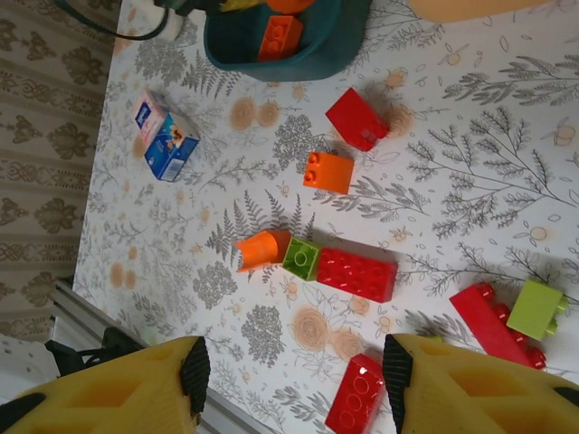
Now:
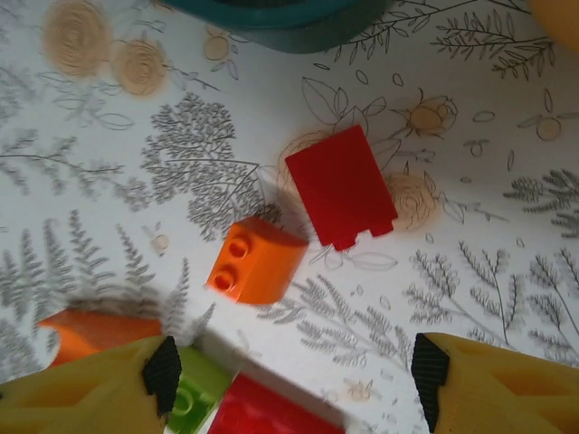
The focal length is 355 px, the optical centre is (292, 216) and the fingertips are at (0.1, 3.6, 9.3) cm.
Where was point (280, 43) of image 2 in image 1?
[317, 72]
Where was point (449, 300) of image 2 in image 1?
[432, 162]
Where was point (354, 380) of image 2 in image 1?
[394, 229]
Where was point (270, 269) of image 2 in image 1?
[331, 170]
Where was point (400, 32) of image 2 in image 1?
[372, 51]
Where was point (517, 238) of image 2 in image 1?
[457, 115]
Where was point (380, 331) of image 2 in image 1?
[401, 194]
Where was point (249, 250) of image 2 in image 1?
[318, 160]
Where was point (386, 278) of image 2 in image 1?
[396, 164]
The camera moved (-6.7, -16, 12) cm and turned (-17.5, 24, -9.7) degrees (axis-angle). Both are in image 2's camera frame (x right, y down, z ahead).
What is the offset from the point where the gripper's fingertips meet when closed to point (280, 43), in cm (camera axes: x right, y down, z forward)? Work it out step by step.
Same point in image 1: (317, 72)
Lens distortion: small
With the camera's turn undone = (317, 72) rotated by (17.5, -24, 9.7) degrees = (194, -96)
Parallax in y = -96 − 43 = -139 px
Pixels from centre = -96 − 216 = -312 px
Depth = (focal length × move down − pixels from centre × move ahead) / parallax = (355 × (-16) − (-312) × 12) / (-139) = (-5680 − (-3744)) / (-139) = -1936 / (-139) = 13.9 cm
Right of the camera = (x − centre x) × depth / focal length = (280 − 292) × 13.9 / 355 = -0.5 cm
Down from the camera = (y − centre y) × depth / focal length = (43 − 216) × 13.9 / 355 = -6.8 cm
Offset = (right, down, depth) − fingertips = (-0.5, -6.8, 13.9) − (0.1, 3.6, 9.3) = (-0.6, -10.4, 4.6) cm
Between the fingers? no
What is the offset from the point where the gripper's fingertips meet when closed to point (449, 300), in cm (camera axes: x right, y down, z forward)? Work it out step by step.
Same point in image 1: (432, 162)
Lens distortion: small
With the camera's turn undone = (432, 162) rotated by (17.5, -24, 9.7) degrees = (298, 63)
Parallax in y = 63 − 300 = -237 px
Pixels from centre = 63 − 216 = -153 px
Depth = (focal length × move down − pixels from centre × move ahead) / parallax = (355 × (-16) − (-153) × 12) / (-237) = (-5680 − (-1836)) / (-237) = -3844 / (-237) = 16.2 cm
Right of the camera = (x − centre x) × depth / focal length = (449 − 292) × 16.2 / 355 = 7.2 cm
Down from the camera = (y − centre y) × depth / focal length = (300 − 216) × 16.2 / 355 = 3.8 cm
Offset = (right, down, depth) − fingertips = (7.2, 3.8, 16.2) − (0.1, 3.6, 9.3) = (7.1, 0.2, 6.9) cm
Between the fingers? no
